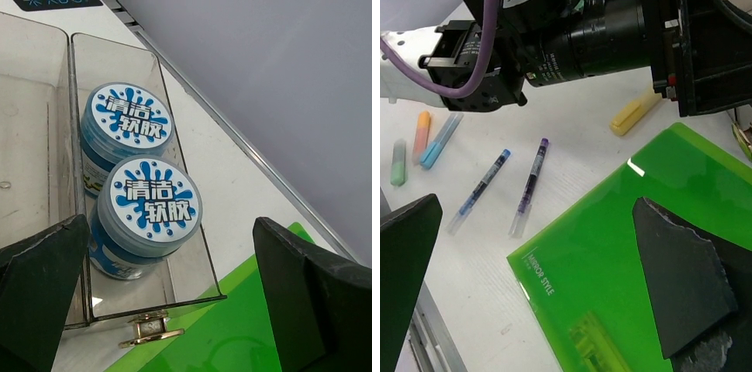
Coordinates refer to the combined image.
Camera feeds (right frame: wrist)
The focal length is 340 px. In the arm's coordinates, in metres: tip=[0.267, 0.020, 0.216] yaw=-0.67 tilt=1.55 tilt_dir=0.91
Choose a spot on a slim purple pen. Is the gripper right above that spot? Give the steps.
Slim purple pen: pixel (531, 182)
Spot straight below the gripper: (647, 316)
Error right in the picture ≈ -0.120 m
Error up in the picture ≈ 0.174 m
Picture right, in the arm's axes = (cos(yaw), sin(yaw)) = (cos(-0.67), sin(-0.67)) = (0.784, -0.621)
Picture up, in the arm's axes = (-sin(yaw), cos(yaw)) = (0.621, 0.784)
Move = error right * picture right + error up * picture up = -0.120 * (0.784, -0.621) + 0.174 * (0.621, 0.784) = (0.014, 0.211) m
Target = tip + move = (0.267, 0.020) + (0.014, 0.211) = (0.281, 0.231) m
Length of the move = sqrt(0.014^2 + 0.211^2) = 0.211 m
Lined up (within 0.02 m)? 0.211 >= 0.02, so no
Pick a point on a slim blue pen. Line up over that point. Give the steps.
Slim blue pen: pixel (482, 186)
Spot straight below the gripper: (647, 316)
Error right in the picture ≈ -0.200 m
Error up in the picture ≈ 0.194 m
Picture right, in the arm's axes = (cos(yaw), sin(yaw)) = (cos(-0.67), sin(-0.67)) = (0.784, -0.621)
Picture up, in the arm's axes = (-sin(yaw), cos(yaw)) = (0.621, 0.784)
Move = error right * picture right + error up * picture up = -0.200 * (0.784, -0.621) + 0.194 * (0.621, 0.784) = (-0.036, 0.276) m
Target = tip + move = (0.267, 0.020) + (-0.036, 0.276) = (0.231, 0.296) m
Length of the move = sqrt((-0.036)^2 + 0.276^2) = 0.278 m
Already lined up (within 0.02 m)? 0.278 >= 0.02, so no
